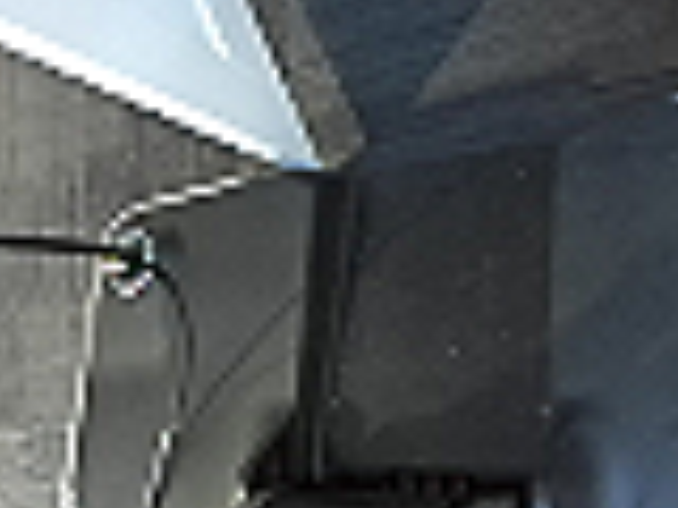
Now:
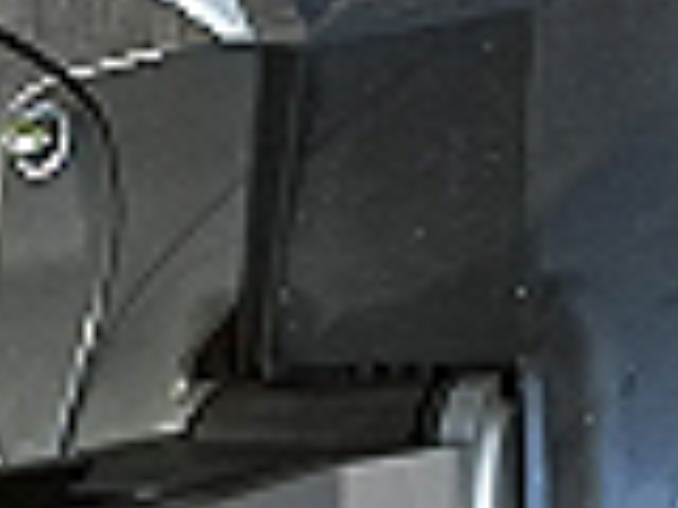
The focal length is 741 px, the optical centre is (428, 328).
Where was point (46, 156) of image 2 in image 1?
[134, 276]
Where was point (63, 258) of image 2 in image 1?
[146, 371]
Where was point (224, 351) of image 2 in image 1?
[279, 460]
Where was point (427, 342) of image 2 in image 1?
[461, 454]
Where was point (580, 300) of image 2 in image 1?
[591, 425]
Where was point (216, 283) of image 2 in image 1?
[276, 394]
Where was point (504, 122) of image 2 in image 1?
[531, 248]
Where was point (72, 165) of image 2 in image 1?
[155, 285]
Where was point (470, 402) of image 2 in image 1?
out of view
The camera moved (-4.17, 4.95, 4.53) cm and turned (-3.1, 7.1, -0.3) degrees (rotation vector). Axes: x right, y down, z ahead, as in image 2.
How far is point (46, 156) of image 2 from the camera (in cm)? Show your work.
Match in image 1: (134, 276)
Lens distortion: small
With the camera's turn undone = (134, 276) rotated by (3.1, -7.1, 0.3) degrees = (20, 229)
Shift in y = 229 − 156 = 73 px
Pixels from centre = 229 − 328 = -99 px
Depth = (focal length × move down − pixels from centre × move ahead) / shift = (741 × 4.95 − (-99) × 4.53) / 73 = (3667.95 − (-448.47)) / 73 = 4116.42 / 73 = 56.4 cm
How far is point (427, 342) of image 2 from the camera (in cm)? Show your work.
Match in image 1: (461, 454)
Lens distortion: small
With the camera's turn undone = (461, 454) rotated by (3.1, -7.1, 0.3) degrees = (369, 413)
Shift in y = 413 − 342 = 71 px
Pixels from centre = 413 − 328 = 85 px
Depth = (focal length × move down − pixels from centre × move ahead) / shift = (741 × 4.95 − 85 × 4.53) / 71 = (3667.95 − 385.05) / 71 = 3282.9 / 71 = 46.2 cm
